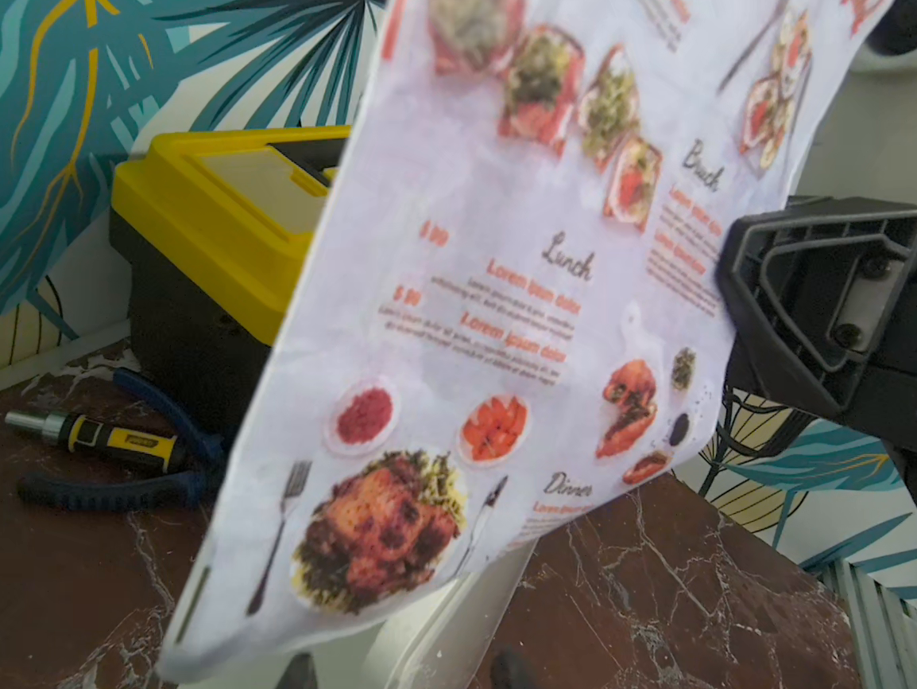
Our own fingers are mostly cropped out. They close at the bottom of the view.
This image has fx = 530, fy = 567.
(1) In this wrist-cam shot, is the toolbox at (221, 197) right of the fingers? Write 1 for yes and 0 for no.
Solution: 0
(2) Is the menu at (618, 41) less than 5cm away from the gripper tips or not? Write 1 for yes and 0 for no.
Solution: 0
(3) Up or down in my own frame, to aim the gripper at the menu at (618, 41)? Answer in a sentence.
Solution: For pointing at the menu at (618, 41), the required vertical shift in the gripper's own frame is up.
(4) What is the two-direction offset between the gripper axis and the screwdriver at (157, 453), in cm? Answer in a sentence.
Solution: In the gripper's own frame, pointing the fingers straight at the screwdriver at (157, 453) calls for a shift of 17.0cm left and 13.0cm down.
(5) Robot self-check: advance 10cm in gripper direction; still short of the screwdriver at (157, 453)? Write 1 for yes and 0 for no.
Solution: 1
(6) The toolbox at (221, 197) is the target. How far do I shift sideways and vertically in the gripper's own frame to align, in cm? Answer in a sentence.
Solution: The in-plane displacement from the gripper axis to the toolbox at (221, 197) amounts to 11.3cm left and 2.6cm up.
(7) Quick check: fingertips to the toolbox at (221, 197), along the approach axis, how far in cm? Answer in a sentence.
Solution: Moving straight along its axis, the tool tip reaches the level of the toolbox at (221, 197) after 28.0cm.
